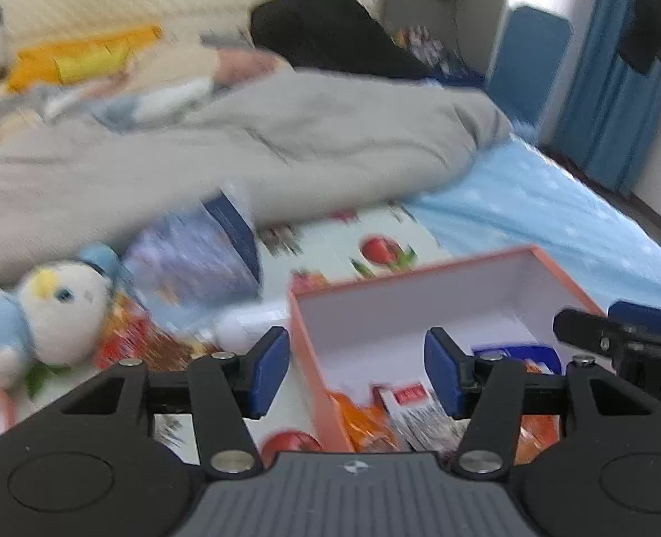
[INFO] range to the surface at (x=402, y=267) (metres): 0.63
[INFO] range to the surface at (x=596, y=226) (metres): 0.78
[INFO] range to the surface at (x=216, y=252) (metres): 0.50
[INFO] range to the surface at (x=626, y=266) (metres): 0.67
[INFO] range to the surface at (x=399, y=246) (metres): 0.66
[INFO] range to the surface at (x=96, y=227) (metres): 0.53
